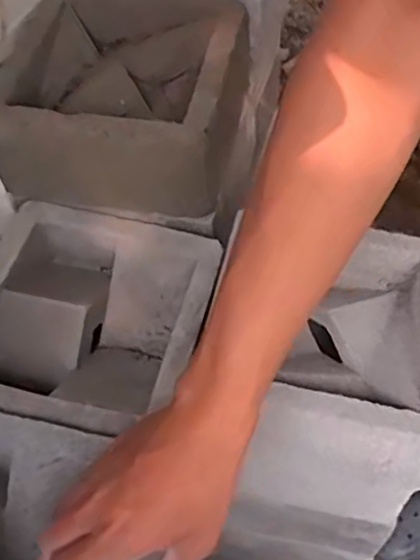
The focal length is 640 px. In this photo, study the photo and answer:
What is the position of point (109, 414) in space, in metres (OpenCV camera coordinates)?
(-0.076, 0.101, 0.504)

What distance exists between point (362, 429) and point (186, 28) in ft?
1.316

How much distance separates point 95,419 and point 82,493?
9.6 cm

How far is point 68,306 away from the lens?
55.5cm

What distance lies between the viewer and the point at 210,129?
1.714 feet

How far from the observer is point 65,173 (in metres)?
0.594

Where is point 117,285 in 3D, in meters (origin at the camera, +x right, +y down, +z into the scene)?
(-0.084, 0.005, 0.603)

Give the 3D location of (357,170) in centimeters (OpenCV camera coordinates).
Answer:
(7.5, -5.6, 31.9)

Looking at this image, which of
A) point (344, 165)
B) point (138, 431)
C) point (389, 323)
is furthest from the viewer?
point (389, 323)

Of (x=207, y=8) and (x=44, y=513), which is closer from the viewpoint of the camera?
(x=44, y=513)

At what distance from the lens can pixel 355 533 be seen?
663mm

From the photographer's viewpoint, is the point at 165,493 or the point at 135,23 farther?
the point at 135,23

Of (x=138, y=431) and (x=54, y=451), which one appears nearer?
(x=138, y=431)

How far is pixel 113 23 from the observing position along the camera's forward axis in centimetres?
63.7

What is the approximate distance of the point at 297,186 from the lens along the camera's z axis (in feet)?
1.046

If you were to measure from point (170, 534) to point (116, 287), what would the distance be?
0.269m

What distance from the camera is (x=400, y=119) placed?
12.34 inches

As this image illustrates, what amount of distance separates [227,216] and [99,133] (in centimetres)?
15.5

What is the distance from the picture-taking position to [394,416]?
0.479 metres

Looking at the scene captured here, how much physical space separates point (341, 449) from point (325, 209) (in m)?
0.261

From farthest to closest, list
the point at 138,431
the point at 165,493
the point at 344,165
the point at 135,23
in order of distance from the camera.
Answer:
the point at 135,23 > the point at 138,431 > the point at 165,493 > the point at 344,165

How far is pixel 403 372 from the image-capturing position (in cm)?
53.5

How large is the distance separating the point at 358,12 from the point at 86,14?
0.418 metres
